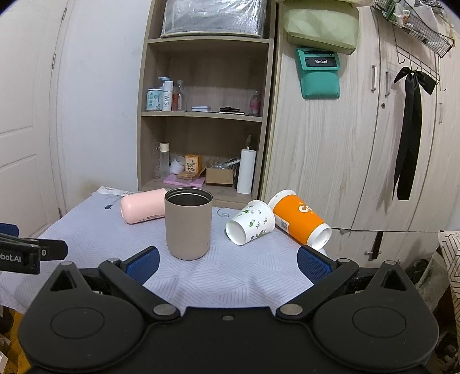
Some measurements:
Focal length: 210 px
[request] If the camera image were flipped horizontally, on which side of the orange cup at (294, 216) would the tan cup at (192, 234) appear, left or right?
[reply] right
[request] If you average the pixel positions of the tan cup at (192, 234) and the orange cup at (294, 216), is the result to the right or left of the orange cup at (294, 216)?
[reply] left
